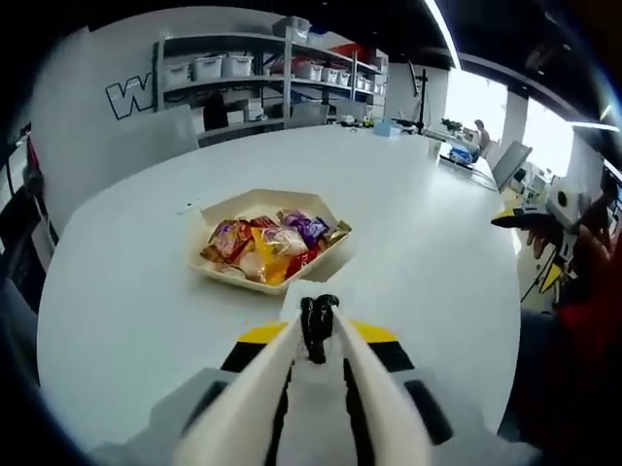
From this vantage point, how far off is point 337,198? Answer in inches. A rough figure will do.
16 in.
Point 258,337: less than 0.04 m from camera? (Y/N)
N.
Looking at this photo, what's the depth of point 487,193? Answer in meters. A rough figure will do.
0.51 m.
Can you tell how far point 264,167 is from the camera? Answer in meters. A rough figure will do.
0.54 m.
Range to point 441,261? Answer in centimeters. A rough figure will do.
26 cm.
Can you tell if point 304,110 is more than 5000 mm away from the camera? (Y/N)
N.
